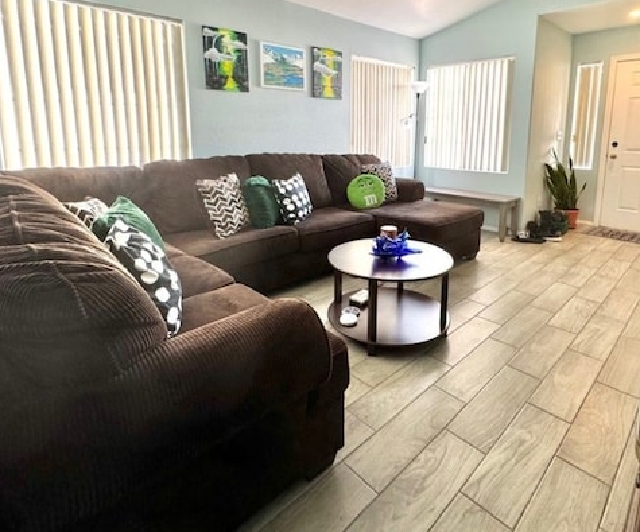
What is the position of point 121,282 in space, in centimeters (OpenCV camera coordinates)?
(-41, 3, 94)

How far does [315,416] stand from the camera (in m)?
1.41

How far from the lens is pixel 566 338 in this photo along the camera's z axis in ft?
7.97

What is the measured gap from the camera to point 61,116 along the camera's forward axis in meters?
2.95

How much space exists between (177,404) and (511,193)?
4.60 meters

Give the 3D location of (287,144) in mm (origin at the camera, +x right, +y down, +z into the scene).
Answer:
(-294, -1140, 4126)

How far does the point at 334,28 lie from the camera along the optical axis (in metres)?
4.25

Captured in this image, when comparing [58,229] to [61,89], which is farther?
[61,89]

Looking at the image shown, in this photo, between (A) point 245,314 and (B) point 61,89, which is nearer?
(A) point 245,314

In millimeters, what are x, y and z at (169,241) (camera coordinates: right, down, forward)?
(-967, -157, 2889)

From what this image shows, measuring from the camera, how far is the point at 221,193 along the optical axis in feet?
10.1

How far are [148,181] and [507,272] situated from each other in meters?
2.84

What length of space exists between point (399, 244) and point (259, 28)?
95.7 inches

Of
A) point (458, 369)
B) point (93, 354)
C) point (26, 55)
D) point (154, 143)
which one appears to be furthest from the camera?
point (154, 143)

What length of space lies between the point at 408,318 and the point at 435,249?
47 cm

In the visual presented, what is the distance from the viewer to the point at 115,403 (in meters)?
0.90

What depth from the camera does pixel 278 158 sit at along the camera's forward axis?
12.2 ft

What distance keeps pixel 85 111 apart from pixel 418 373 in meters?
2.73

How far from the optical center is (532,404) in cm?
186

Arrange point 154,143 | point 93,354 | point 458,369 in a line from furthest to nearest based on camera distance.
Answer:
point 154,143 > point 458,369 > point 93,354

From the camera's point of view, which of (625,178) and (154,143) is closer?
(154,143)

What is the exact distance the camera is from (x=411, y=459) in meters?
1.57

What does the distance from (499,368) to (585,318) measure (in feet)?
3.21
